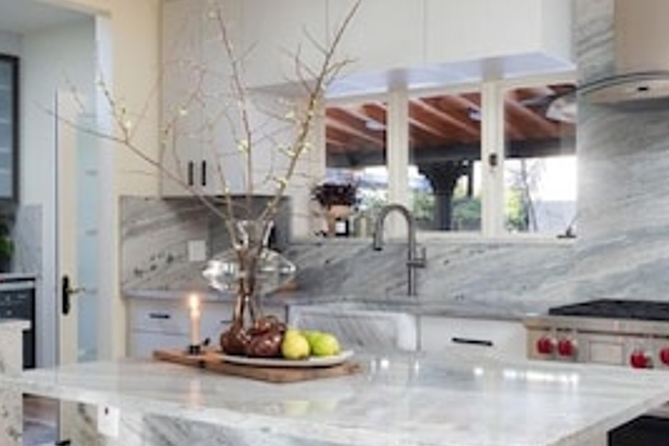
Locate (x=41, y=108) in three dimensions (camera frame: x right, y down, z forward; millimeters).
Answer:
(-2128, -833, 7051)

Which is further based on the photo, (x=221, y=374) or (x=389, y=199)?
(x=389, y=199)

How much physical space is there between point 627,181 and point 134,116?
9.09 ft

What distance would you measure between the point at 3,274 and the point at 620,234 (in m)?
4.86

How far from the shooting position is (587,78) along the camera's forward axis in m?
4.07

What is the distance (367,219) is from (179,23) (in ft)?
5.05

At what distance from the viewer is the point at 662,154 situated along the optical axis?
382 cm

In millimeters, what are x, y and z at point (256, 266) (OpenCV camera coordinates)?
(-188, 112, 2322)

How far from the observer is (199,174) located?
5.21 metres

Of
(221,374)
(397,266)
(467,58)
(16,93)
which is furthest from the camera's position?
(16,93)

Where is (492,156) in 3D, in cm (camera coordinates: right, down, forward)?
(79, -33, 444)

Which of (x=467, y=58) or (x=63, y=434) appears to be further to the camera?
(x=63, y=434)

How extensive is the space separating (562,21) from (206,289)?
2.38 metres

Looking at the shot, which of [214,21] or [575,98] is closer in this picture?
[575,98]

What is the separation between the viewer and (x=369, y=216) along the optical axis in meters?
4.97

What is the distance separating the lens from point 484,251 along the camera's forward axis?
4416mm

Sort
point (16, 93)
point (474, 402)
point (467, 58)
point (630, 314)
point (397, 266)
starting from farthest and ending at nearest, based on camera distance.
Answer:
1. point (16, 93)
2. point (397, 266)
3. point (467, 58)
4. point (630, 314)
5. point (474, 402)

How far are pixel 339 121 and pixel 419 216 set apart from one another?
78 cm

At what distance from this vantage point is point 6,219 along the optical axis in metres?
7.35

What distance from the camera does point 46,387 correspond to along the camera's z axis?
6.93 ft

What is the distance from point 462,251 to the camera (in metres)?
4.49

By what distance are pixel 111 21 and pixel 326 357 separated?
3.50 metres

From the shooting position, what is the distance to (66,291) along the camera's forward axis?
5749 mm
